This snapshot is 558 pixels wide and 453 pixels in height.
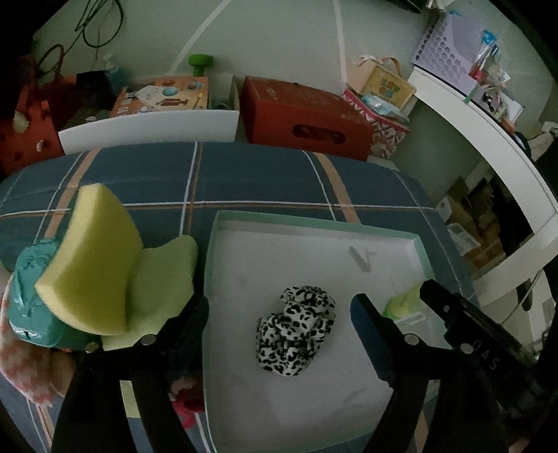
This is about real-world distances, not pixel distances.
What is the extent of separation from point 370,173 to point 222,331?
397 millimetres

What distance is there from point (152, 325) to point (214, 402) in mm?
85

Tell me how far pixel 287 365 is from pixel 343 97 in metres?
0.772

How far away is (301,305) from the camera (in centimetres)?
16.8

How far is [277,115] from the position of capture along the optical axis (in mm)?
407

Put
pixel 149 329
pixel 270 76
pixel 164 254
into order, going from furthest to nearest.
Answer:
pixel 270 76, pixel 164 254, pixel 149 329

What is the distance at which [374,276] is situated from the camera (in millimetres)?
251

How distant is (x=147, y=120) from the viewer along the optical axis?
29.1 cm

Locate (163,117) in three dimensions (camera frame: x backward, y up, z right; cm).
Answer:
(-29.9, 21.9, -20.6)

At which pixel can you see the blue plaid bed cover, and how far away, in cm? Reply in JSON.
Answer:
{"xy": [244, 174], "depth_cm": 29.9}

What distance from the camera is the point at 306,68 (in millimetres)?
517

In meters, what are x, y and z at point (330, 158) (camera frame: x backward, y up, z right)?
(-0.394, 0.160, 0.104)

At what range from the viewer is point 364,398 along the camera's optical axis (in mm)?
164

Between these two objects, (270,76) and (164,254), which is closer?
(164,254)

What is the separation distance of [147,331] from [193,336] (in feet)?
0.230

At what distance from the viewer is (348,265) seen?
25.0cm

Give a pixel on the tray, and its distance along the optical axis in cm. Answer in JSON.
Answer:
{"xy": [316, 223], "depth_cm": 24.3}

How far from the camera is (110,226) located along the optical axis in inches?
4.51
